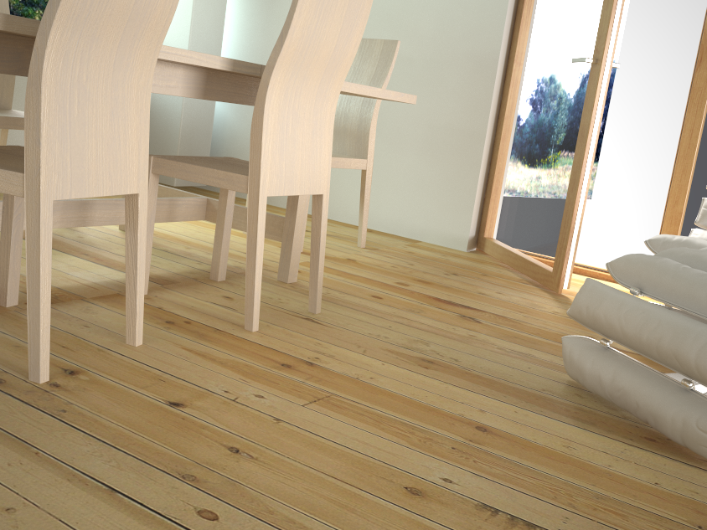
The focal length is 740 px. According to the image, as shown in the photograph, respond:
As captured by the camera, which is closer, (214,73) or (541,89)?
(214,73)

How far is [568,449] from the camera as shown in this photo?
165cm

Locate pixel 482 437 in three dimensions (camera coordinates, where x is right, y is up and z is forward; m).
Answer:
(0.29, -0.38, 1.65)

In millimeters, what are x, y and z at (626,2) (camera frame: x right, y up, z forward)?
(10599, 10216, 28096)

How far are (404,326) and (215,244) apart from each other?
28.9 inches

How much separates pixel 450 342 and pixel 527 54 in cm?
198

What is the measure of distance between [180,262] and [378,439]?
4.94ft

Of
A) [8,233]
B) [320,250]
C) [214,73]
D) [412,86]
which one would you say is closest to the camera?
[8,233]

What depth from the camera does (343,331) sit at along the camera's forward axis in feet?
7.47

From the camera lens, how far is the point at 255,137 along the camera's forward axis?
2063 millimetres

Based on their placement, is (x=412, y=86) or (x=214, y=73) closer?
(x=214, y=73)

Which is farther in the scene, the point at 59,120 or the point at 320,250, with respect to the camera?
the point at 320,250

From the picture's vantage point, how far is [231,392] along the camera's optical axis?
1.70m

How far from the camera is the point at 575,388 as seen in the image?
80.7 inches

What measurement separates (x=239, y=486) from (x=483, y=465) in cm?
50

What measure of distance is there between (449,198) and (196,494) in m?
2.94

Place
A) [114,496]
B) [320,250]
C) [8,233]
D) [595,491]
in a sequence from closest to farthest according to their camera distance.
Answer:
1. [114,496]
2. [595,491]
3. [8,233]
4. [320,250]

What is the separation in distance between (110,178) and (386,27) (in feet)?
8.97

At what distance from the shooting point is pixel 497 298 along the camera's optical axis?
300 cm

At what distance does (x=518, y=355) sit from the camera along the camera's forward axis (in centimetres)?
228

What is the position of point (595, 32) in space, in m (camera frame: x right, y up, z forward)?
(1.02, 0.99, 3.08)

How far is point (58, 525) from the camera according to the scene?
1.13 metres

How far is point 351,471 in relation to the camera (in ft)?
4.65
